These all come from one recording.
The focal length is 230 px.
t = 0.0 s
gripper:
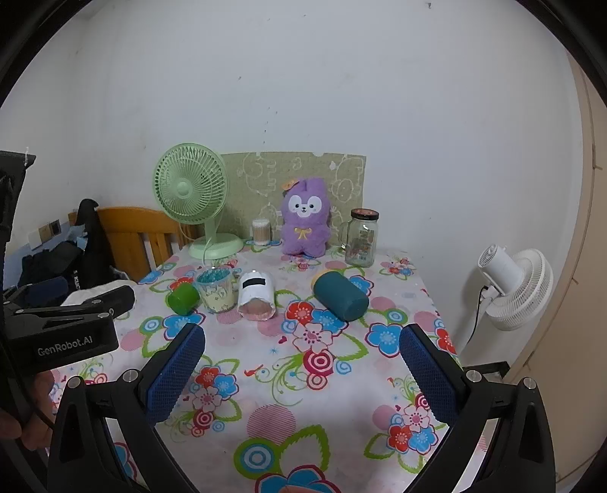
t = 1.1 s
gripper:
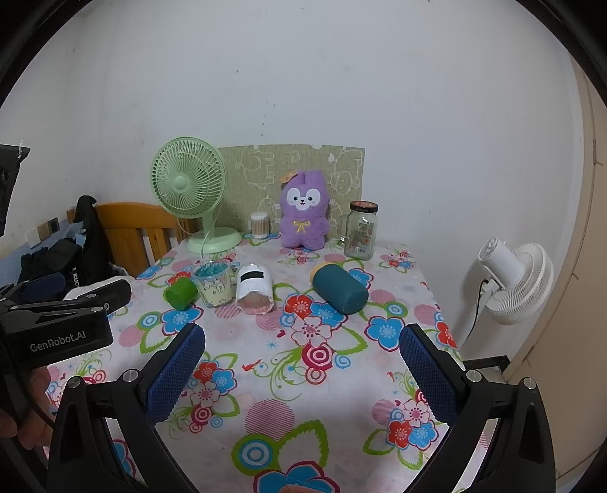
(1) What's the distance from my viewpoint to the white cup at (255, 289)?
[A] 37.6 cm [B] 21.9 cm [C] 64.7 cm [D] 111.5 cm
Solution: A
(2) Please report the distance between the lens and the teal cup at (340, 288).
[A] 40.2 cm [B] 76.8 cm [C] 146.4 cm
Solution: A
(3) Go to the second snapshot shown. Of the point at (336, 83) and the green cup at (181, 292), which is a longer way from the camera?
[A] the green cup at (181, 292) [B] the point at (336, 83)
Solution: B
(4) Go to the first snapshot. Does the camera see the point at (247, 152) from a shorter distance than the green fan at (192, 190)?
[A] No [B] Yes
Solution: A
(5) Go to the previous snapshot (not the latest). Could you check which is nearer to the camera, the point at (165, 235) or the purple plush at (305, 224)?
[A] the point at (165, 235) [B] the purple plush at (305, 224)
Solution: B
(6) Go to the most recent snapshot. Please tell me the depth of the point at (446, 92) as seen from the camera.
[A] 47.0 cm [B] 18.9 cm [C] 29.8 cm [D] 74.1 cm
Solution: A
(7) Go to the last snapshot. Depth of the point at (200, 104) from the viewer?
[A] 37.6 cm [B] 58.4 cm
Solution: B
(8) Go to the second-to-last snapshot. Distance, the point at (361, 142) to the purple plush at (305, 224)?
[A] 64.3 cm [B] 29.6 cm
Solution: B
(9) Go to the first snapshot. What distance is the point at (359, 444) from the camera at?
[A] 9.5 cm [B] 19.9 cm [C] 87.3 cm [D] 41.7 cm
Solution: B
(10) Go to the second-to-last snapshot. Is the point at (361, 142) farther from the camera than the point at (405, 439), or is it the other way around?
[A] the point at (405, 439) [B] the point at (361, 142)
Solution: B
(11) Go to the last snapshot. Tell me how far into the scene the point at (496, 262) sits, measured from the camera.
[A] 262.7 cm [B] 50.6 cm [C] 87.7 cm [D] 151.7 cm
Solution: B
